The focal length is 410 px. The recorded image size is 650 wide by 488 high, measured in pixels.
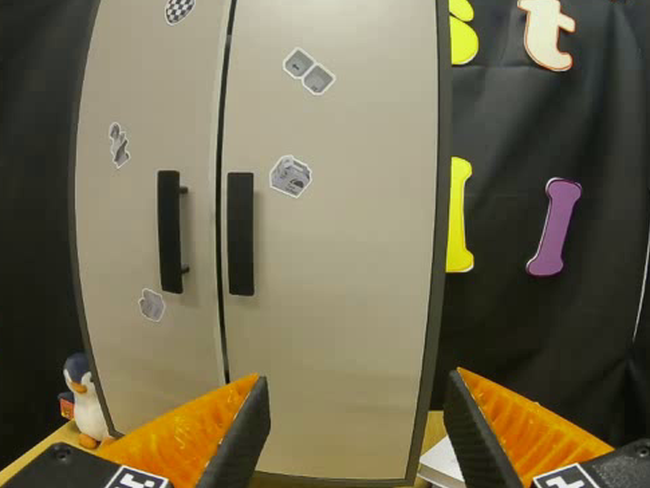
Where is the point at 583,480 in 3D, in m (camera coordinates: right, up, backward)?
(0.058, -0.062, -0.060)

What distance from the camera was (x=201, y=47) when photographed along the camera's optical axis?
1.390 feet

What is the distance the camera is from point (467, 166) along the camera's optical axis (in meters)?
0.98

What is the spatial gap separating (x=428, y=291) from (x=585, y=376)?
38.87 inches

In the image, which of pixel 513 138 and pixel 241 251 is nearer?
pixel 241 251

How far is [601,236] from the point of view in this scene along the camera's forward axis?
0.96m

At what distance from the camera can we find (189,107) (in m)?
0.44

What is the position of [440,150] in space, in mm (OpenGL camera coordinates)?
(124, 114, -418)

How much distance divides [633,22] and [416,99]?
1.23 m

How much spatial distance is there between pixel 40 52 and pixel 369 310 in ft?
4.07

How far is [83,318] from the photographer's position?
50.3cm

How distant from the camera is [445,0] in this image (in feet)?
1.25

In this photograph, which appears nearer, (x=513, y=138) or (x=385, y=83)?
(x=385, y=83)

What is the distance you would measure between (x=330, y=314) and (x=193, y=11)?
1.539 feet

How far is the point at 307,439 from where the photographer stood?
487 mm

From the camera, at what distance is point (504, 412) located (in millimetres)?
110

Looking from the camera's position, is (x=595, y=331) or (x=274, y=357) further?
(x=595, y=331)

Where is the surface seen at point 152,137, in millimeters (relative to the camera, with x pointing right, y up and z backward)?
(-214, 147, -450)

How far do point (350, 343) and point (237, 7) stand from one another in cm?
48.7

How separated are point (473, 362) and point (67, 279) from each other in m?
1.23

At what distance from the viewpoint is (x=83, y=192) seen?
47.8 cm
